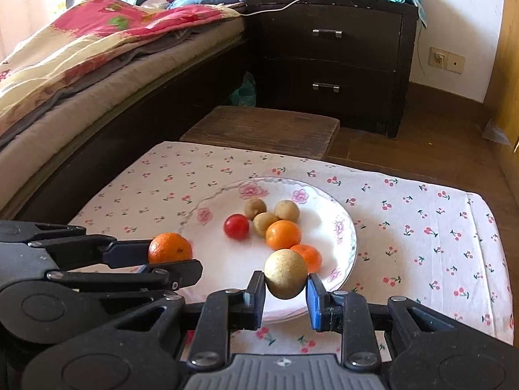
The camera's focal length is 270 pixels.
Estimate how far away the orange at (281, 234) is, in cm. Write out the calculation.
Actual size ≈ 3.6 cm
Edges: (265, 237), (300, 232)
Size in pixels = √((300 − 265)² + (237 − 232)²) = 35 px
Depth = focal length × actual size ÷ size in pixels = 270 × 3.6 ÷ 35 = 27.8 cm
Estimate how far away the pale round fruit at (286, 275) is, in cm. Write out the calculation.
Actual size ≈ 2.7 cm
Edges: (282, 249), (290, 298)
Size in pixels = √((290 − 282)² + (298 − 249)²) = 50 px
Depth = focal length × actual size ÷ size in pixels = 270 × 2.7 ÷ 50 = 14.6 cm
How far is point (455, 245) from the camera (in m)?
0.274
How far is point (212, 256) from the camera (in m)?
0.278
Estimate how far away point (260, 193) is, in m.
0.326
